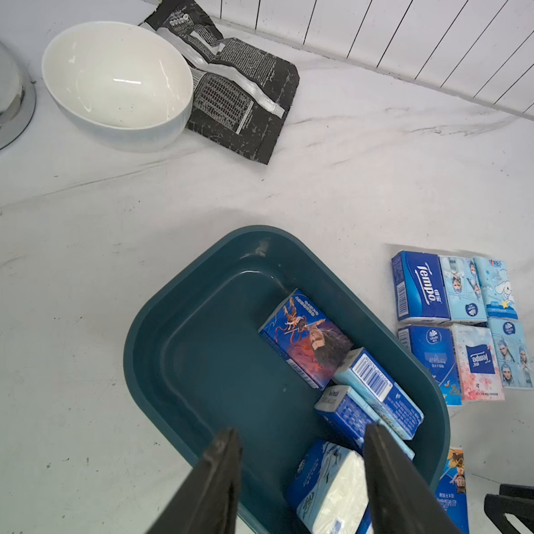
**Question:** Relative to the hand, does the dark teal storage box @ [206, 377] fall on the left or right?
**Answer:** left

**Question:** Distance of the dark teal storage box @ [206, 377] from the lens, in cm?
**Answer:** about 26 cm

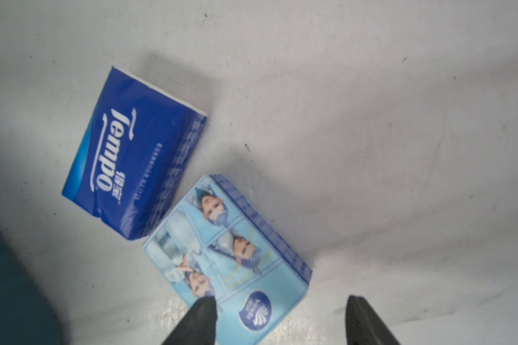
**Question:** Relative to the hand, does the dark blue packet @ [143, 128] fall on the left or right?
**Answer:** left

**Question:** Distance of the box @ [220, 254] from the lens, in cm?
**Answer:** about 13 cm

